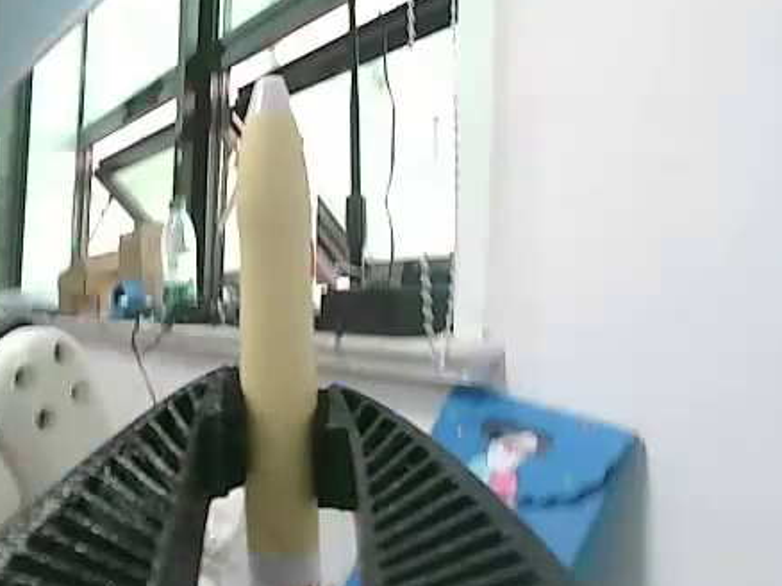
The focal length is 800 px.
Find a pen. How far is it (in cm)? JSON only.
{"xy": [277, 347], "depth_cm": 12.4}
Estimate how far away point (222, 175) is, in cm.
139.2
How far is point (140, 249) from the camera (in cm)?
146.6
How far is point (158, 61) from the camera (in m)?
1.67
